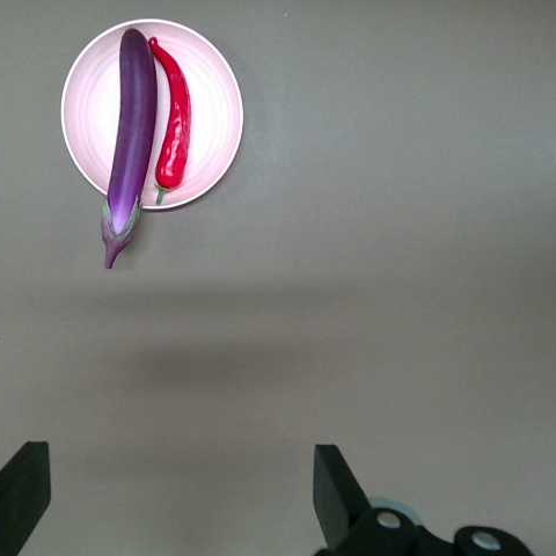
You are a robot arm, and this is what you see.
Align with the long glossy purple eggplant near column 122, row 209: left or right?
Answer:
left
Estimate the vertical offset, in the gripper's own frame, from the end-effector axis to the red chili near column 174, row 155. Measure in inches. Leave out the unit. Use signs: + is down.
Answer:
-7
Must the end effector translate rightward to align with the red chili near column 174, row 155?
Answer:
no
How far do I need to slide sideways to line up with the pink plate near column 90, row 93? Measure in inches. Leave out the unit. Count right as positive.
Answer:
-5
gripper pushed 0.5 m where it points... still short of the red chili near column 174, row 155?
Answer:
no
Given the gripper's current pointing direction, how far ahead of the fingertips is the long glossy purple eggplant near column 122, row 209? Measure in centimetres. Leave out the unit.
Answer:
32
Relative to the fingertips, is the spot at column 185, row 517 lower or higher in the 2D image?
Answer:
lower
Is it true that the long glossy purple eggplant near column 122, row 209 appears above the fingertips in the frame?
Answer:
yes
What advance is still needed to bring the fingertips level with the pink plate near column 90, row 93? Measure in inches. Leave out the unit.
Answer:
14
